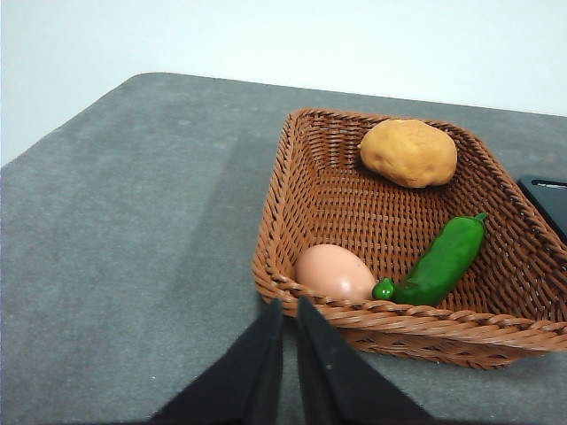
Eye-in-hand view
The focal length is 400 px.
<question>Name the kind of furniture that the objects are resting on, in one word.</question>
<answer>Table</answer>
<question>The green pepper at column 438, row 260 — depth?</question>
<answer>27.5 centimeters from the camera.</answer>
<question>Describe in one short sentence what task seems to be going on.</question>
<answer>A gripper seems to be picking or placing produce-like items in a wicker basket.</answer>
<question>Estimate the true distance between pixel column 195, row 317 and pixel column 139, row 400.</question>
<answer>Best guess: 6.0 centimeters.</answer>
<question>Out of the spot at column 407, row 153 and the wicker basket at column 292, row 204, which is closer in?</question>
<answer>Looks like the wicker basket.</answer>
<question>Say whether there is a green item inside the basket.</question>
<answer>Yes, there is.</answer>
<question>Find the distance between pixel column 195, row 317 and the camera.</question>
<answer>Somewhere near 26.0 centimeters.</answer>
